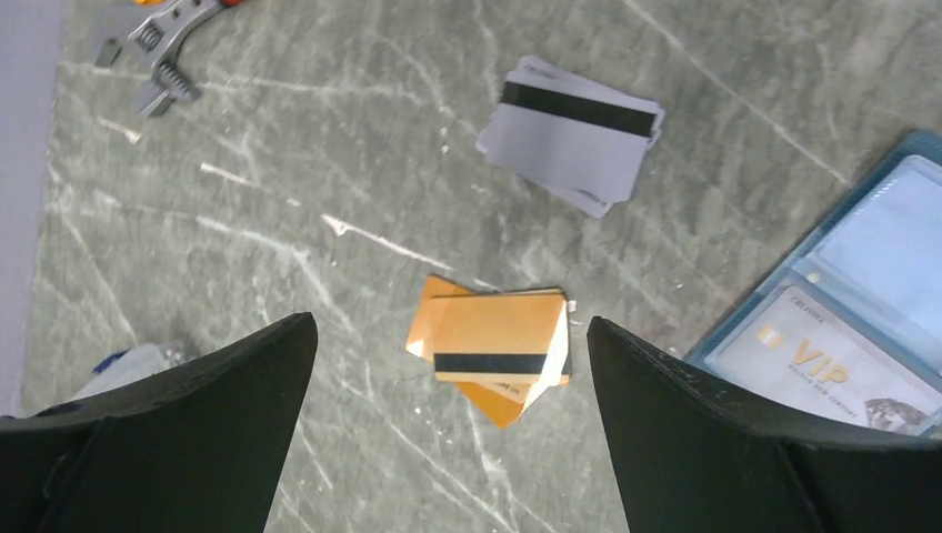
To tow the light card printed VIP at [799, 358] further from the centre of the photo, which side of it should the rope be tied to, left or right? Right.
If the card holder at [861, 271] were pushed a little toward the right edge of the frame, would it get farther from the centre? Yes.
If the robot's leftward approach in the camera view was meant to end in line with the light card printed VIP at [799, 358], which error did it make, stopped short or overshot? Overshot.
